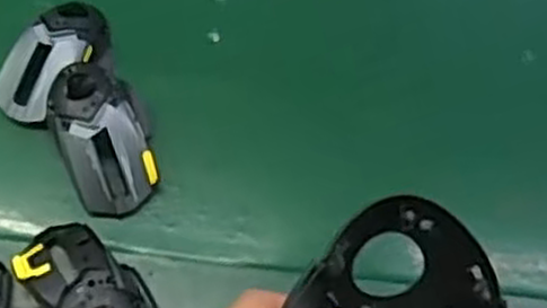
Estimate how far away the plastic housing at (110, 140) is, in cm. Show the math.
Opposite edges: (73, 65), (134, 213)
True size ~ 12.5 cm
Size in pixels = sqrt((134 - 73)**2 + (213 - 65)**2) = 160 px
Focal length ~ 870 px
Distance = focal length * true size / size in pixels = 870 * 12.5 / 160 = 68.0 cm
